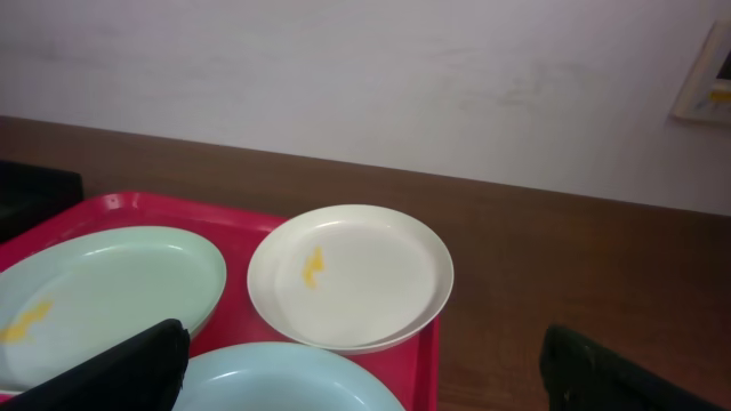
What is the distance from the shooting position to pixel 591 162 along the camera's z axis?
57.9cm

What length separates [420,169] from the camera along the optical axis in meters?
0.628

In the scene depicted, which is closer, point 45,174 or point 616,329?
point 616,329

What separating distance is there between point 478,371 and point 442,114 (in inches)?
15.76

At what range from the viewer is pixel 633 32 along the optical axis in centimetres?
49.3

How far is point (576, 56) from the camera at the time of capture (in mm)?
516

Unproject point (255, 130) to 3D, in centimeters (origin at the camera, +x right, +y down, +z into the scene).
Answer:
(-18.5, -12.7, 64.2)

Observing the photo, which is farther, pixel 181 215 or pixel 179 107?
pixel 179 107

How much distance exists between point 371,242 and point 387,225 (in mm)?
28

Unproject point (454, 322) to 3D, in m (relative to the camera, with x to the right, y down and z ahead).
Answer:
(0.083, 0.107, 0.333)

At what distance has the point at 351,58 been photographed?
1.850ft

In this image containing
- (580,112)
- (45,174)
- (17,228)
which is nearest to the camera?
(17,228)

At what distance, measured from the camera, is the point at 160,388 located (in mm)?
84

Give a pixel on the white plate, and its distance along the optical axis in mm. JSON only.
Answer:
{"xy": [350, 275], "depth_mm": 357}

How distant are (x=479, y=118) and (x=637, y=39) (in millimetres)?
225

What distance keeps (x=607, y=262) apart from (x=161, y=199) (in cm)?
54.0

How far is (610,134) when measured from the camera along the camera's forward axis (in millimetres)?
556

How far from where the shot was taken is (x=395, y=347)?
297 millimetres
